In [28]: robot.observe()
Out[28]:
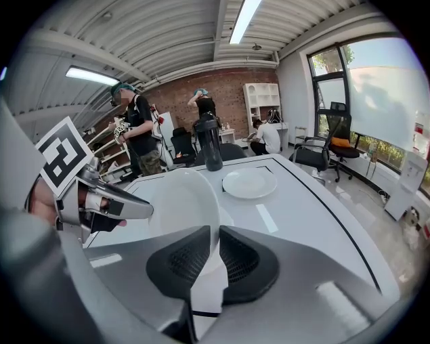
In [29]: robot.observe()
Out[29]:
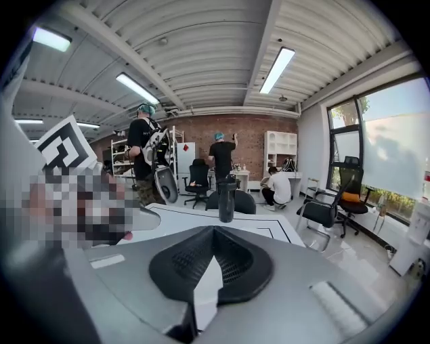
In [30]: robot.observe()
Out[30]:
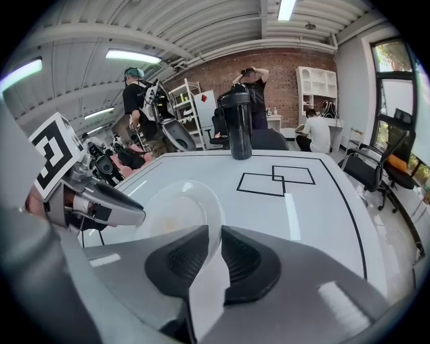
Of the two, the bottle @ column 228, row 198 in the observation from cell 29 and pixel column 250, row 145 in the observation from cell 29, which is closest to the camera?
the bottle @ column 228, row 198 in the observation from cell 29
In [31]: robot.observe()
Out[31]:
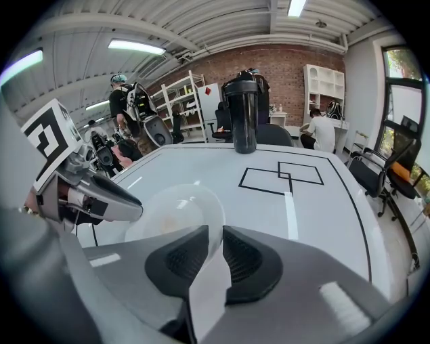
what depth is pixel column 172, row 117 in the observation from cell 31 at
2.68m
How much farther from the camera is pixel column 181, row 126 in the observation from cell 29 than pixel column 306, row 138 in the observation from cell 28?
1.99m
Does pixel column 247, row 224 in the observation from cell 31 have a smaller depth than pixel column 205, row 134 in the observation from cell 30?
yes
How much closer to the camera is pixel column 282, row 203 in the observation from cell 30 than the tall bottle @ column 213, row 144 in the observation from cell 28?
0.20m
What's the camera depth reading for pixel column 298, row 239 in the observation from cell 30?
0.10m
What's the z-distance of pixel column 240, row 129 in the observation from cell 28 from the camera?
2.97m
